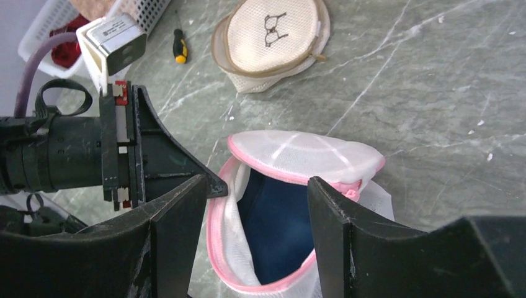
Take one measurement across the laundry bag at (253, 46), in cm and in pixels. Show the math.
True span ≈ 17.8 cm
Edge pixels: (211, 46), (324, 46)
Span in the image = 324 - 211 = 113 px
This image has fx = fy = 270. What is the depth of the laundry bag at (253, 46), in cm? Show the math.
Distance = focal length × true span / span in the image = 270 × 17.8 / 113 = 42.5 cm
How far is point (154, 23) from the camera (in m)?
0.572
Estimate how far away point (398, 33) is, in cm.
36.2
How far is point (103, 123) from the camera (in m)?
0.193
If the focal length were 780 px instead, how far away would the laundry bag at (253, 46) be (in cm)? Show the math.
Distance = focal length × true span / span in the image = 780 × 17.8 / 113 = 122.9 cm
